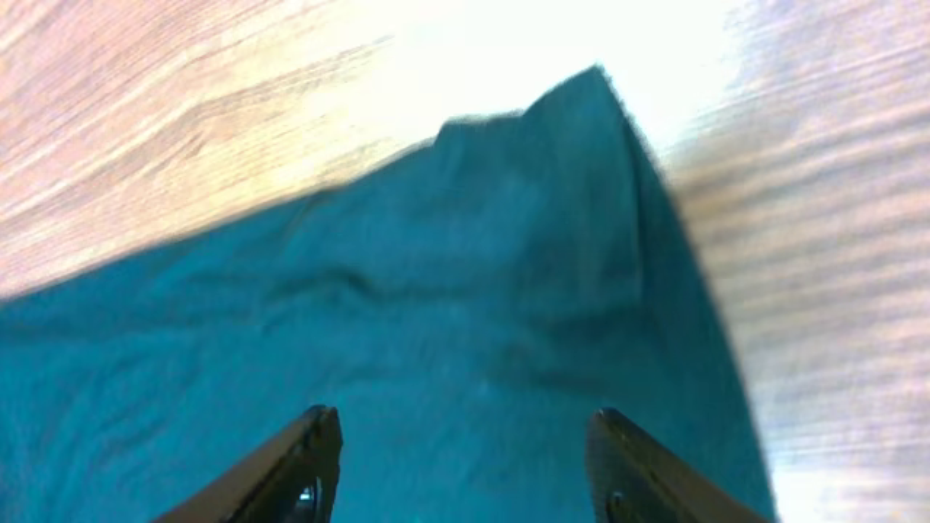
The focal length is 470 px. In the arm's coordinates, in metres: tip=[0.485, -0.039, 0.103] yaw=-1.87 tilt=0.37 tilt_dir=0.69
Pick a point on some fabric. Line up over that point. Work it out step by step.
Fabric: at (462, 298)
Going straight down, the gripper lands at: (542, 286)
Gap right in the image ≈ -0.034 m
Gap up in the image ≈ -0.008 m
Image right, in the arm's axes = (cos(yaw), sin(yaw)) = (cos(-1.87), sin(-1.87)) = (-0.295, -0.956)
Image up, in the arm's axes = (-sin(yaw), cos(yaw)) = (0.956, -0.295)
Move = gap right * image right + gap up * image up = -0.034 * (-0.295, -0.956) + (-0.008) * (0.956, -0.295) = (0.002, 0.035) m
Goal = tip + move = (0.485, -0.039) + (0.002, 0.035) = (0.487, -0.004) m
Distance to move = sqrt(0.002^2 + 0.035^2) = 0.035 m
Lined up already (within 0.02 m)? 0.035 >= 0.02, so no
